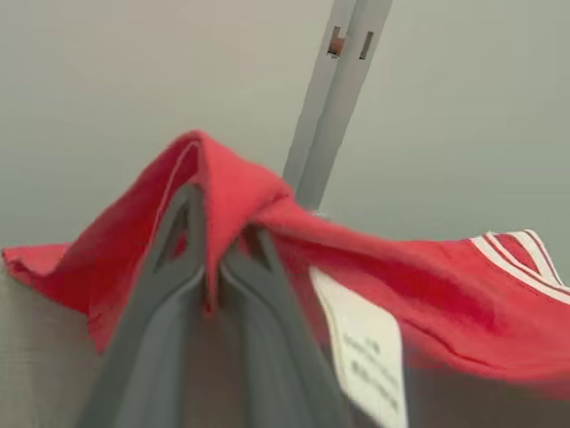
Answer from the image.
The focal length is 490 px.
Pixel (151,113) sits 55.7 cm from the camera.
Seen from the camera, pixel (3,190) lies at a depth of 54.1 cm.
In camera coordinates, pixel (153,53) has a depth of 51.9 cm.
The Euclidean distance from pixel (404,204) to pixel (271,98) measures 28.9 cm.
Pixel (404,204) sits 77.9 cm from the camera.
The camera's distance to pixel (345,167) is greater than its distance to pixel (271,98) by 10.2 cm.
